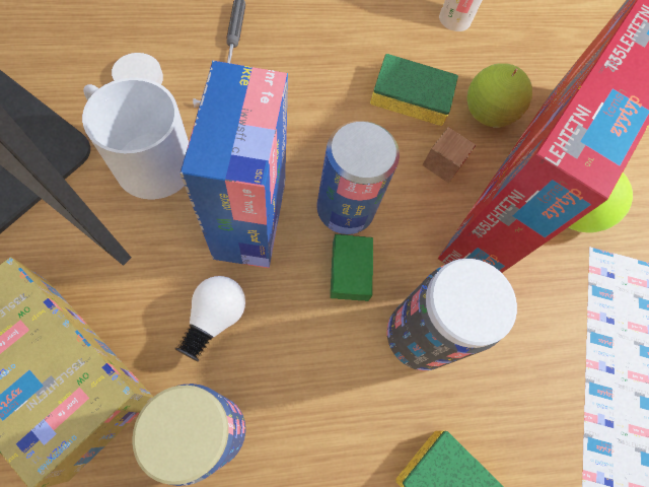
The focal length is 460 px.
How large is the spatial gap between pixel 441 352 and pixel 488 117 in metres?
0.313

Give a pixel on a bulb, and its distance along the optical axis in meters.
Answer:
(211,314), 0.423 meters

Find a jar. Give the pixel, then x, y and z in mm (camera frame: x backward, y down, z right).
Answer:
[187, 434], at (-287, 118, -85)

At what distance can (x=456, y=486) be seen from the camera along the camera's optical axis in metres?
0.400

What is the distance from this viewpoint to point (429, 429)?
446mm

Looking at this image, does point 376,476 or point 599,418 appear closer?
point 376,476

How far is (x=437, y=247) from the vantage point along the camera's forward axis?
0.518 meters

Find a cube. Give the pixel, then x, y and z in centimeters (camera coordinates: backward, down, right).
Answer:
[448,154], at (-51.9, -9.9, 13.9)

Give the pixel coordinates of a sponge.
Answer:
[415, 89]

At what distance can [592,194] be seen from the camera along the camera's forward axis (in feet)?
1.024

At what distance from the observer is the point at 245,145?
1.098ft

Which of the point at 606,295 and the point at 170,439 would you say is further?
the point at 606,295

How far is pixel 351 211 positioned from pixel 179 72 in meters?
0.297

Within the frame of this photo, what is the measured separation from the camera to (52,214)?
0.490 meters

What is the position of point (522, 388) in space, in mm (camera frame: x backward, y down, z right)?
(-468, 146, 200)

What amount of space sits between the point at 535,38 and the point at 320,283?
0.474m

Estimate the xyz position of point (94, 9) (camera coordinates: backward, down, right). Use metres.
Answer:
(-0.597, -0.300, -0.295)

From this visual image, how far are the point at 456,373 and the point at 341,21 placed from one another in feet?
1.552

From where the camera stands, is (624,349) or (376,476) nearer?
(376,476)

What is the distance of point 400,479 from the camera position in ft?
1.356

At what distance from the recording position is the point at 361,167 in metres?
0.404
